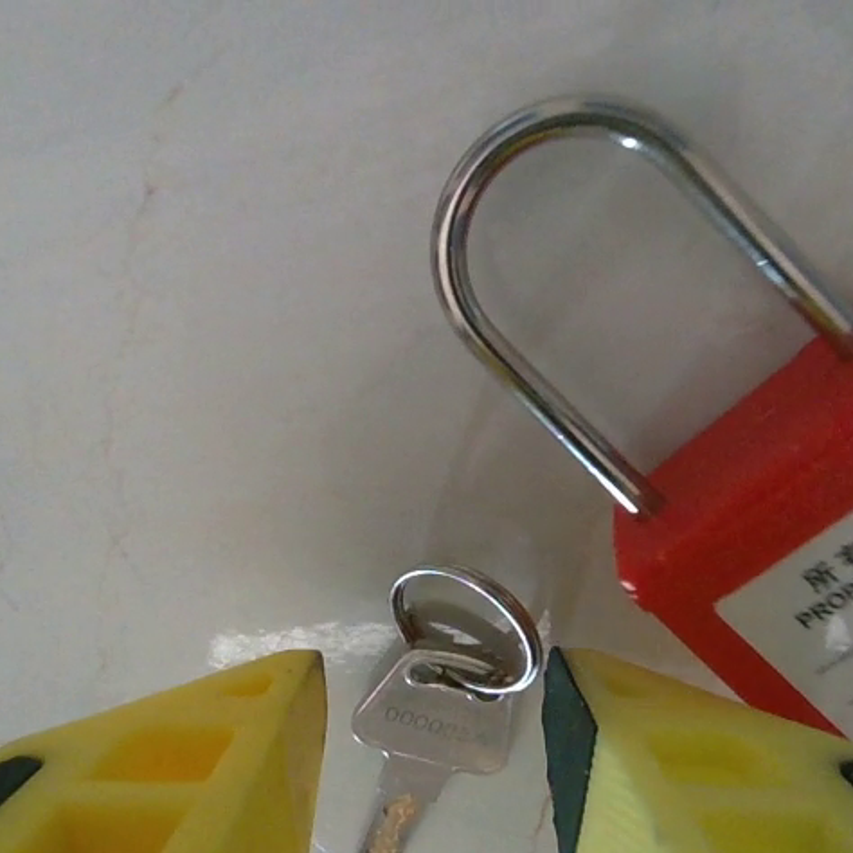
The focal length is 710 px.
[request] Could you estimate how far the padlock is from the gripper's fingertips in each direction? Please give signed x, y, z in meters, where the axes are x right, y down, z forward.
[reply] 0.036, -0.023, -0.026
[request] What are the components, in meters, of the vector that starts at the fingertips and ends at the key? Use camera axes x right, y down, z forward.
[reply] 0.000, 0.011, 0.012
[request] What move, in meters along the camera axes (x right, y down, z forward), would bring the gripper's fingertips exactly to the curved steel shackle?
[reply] 0.019, -0.063, -0.025
